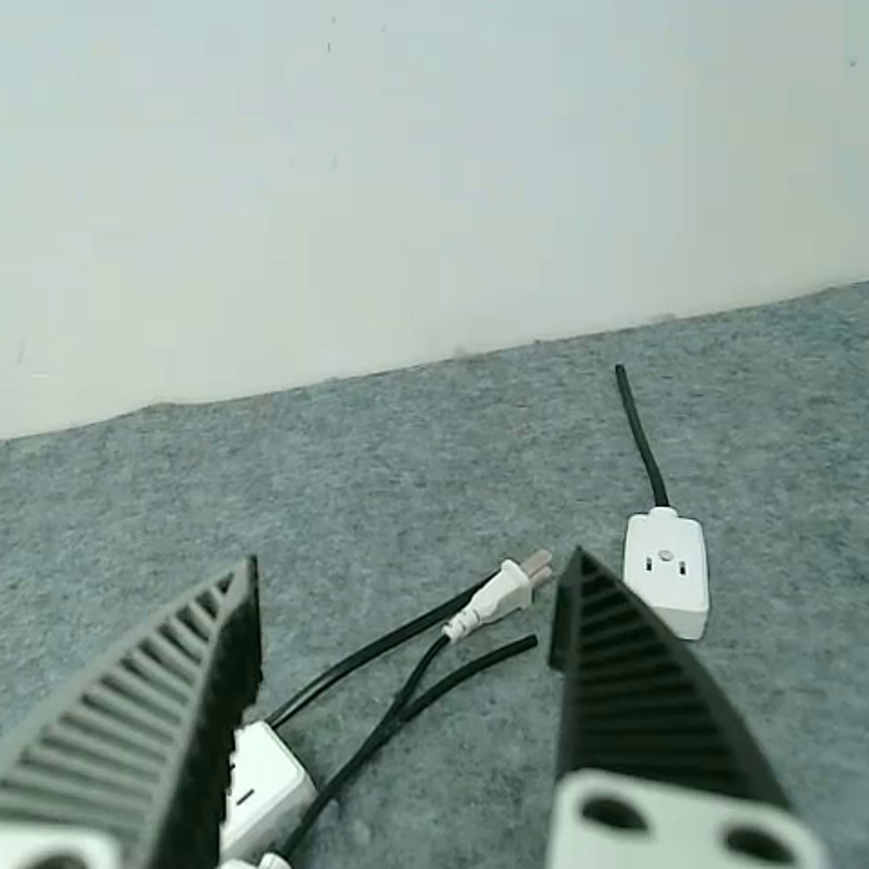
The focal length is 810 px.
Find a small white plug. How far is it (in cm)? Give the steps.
Location: (506, 592)
Endpoints: (466, 636), (547, 550)
Apparent size = √((547 − 466)² + (636 − 550)²) = 118 px
Actual size ≈ 4.7 cm
Depth = focal length × actual size ÷ apparent size = 810 × 4.7 ÷ 118 = 32.3 cm
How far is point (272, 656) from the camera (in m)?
0.333
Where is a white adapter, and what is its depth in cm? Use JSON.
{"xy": [667, 574], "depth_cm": 31.2}
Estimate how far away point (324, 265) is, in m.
0.448
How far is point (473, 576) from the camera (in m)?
0.350
